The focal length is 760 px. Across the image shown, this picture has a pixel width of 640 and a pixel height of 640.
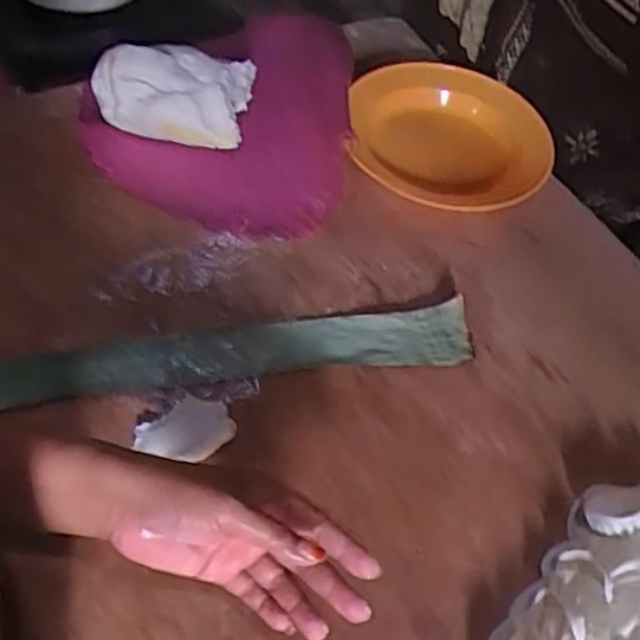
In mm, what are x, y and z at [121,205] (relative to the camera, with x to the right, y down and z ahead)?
(-187, -108, 709)

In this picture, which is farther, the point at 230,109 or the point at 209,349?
the point at 230,109

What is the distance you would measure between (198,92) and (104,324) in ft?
0.81

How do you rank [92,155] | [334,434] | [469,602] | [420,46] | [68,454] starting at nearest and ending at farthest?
[68,454]
[469,602]
[334,434]
[92,155]
[420,46]

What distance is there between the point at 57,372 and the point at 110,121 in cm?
27.6

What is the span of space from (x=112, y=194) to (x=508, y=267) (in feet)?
1.25

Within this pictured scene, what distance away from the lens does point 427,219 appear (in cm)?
74.2

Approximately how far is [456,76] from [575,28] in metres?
0.14

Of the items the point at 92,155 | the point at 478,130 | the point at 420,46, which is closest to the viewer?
the point at 92,155

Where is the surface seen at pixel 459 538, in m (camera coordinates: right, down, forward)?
(0.103, 0.162, 0.561)

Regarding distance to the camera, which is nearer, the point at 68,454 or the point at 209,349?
the point at 68,454

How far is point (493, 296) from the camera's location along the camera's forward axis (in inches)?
27.44

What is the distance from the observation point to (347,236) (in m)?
0.72

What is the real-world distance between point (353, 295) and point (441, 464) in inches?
7.08

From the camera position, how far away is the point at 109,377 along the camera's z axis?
60.0 centimetres

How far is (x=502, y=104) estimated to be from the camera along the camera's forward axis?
841mm

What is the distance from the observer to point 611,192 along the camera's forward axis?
30.74 inches

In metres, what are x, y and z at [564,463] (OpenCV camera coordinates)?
(0.193, 0.113, 0.601)

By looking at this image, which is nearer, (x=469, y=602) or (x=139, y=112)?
(x=469, y=602)

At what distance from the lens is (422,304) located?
68.4cm

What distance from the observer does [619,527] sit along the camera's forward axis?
53.6cm

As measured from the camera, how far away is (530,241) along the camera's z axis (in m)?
0.73

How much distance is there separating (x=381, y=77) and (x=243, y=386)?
1.371 ft
